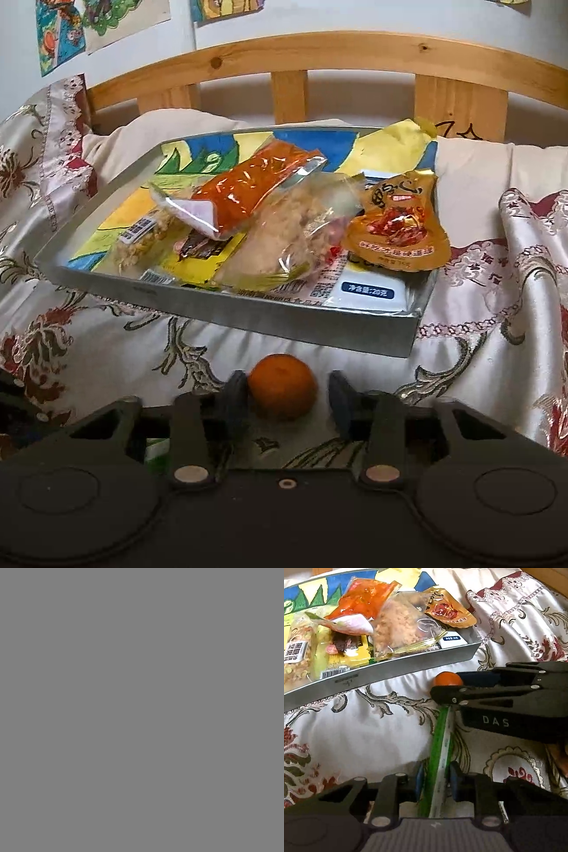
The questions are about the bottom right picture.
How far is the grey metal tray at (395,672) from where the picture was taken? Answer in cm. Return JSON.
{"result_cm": 19.9}
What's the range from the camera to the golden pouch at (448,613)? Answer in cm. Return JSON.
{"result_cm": 23.8}
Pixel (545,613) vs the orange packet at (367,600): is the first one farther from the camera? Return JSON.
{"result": true}
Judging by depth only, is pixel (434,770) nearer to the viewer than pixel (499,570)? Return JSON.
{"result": true}
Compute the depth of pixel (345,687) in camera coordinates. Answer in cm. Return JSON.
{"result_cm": 18.0}
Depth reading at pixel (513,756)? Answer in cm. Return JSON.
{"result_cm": 14.6}
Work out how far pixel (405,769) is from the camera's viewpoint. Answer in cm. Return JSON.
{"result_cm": 15.7}
